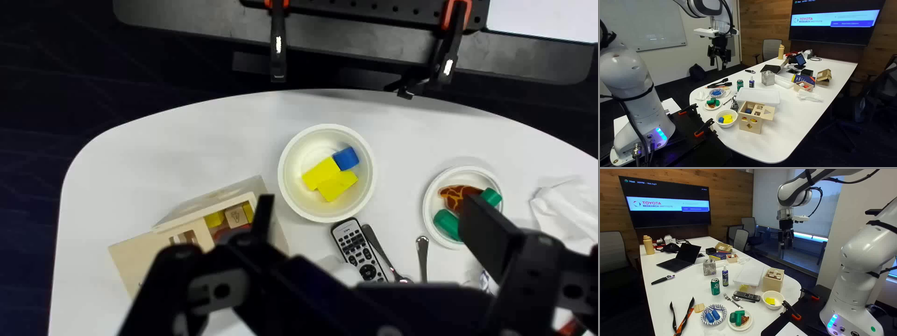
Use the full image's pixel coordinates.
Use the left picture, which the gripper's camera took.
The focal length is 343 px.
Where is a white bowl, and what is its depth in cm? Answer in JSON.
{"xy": [303, 157], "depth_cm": 58.0}
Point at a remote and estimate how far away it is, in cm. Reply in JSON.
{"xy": [357, 249], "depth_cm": 57.9}
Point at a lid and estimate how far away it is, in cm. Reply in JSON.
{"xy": [140, 251], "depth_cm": 44.8}
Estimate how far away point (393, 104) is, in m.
0.579
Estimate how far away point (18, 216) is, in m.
1.322
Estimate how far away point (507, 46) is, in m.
0.465
